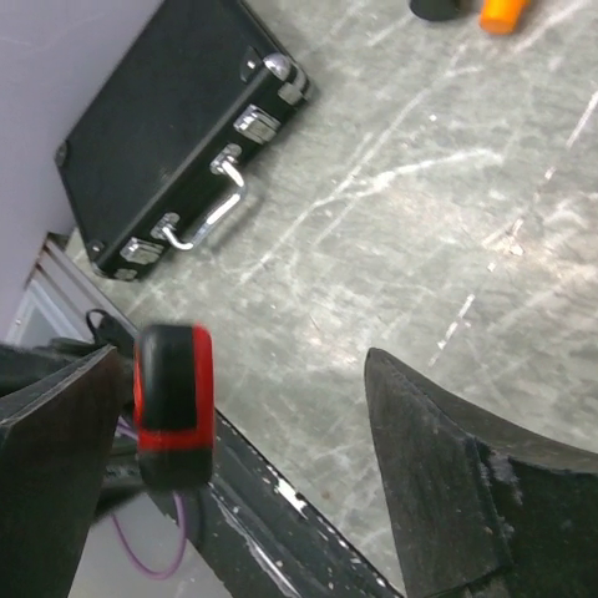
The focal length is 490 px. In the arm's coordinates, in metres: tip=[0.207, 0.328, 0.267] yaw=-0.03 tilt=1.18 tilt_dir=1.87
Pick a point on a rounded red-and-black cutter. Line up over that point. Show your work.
Rounded red-and-black cutter: pixel (175, 405)
Where the gripper would land: (477, 375)
Gap right in the image ≈ 0.021 m, after correcting for the viewing angle (in raw pixels, the point is left of the landing spot)
Gap up in the image ≈ -0.013 m
Image right, in the arm's axes = (cos(yaw), sin(yaw)) = (cos(-0.03), sin(-0.03)) = (1.000, -0.030)
Image up, in the arm's axes = (-sin(yaw), cos(yaw)) = (0.030, 1.000)
Move = gap right · image right + gap up · image up = 0.021 · (1.000, -0.030) + (-0.013) · (0.030, 1.000) = (0.021, -0.014) m
Goal = tip + move = (0.207, 0.328) + (0.021, -0.014) = (0.228, 0.314) m
Length of the move = √(0.021² + (-0.014)²) = 0.025 m
Lined up already (within 0.02 m)? 0.025 ≥ 0.02, so no
